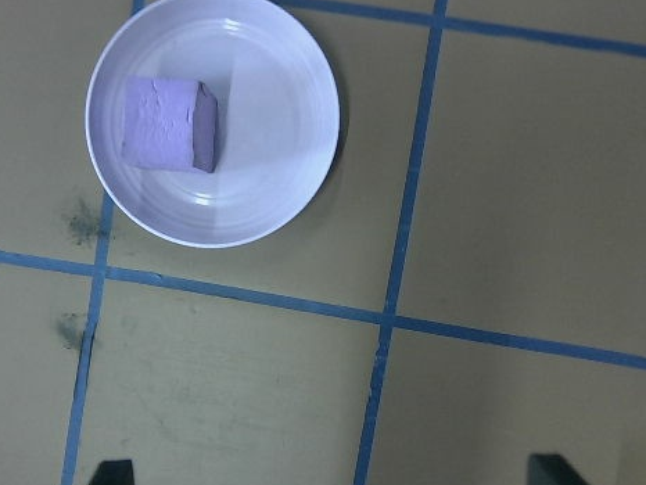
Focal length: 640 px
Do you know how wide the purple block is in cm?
7.1
